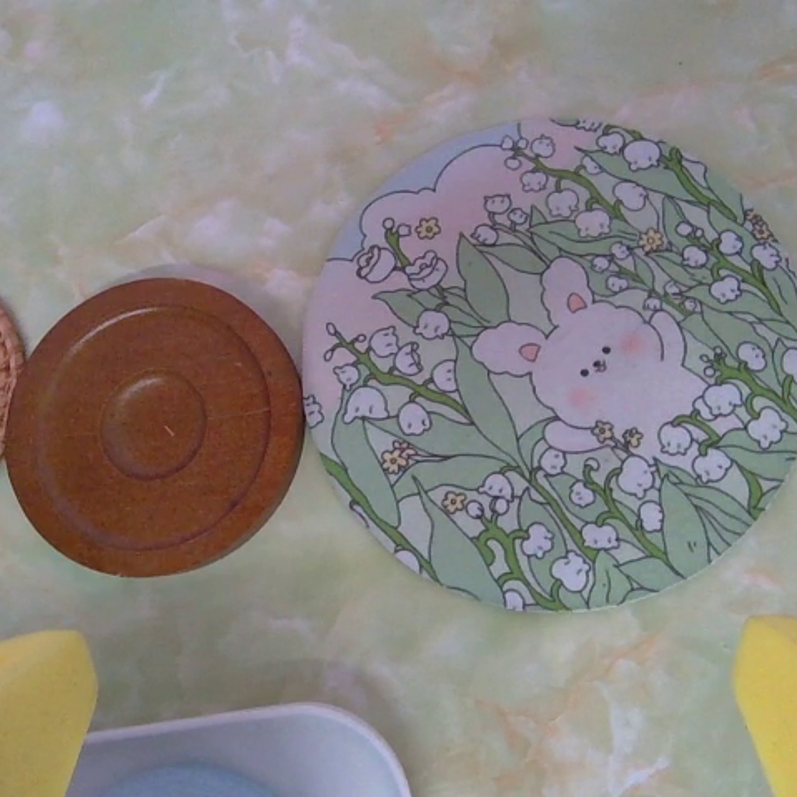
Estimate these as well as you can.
1. sideways offset the bunny coaster @ 563,358 vs gripper
Report lengths in cm. Roughly is fine. Leave out the unit. Count right as positive.
6
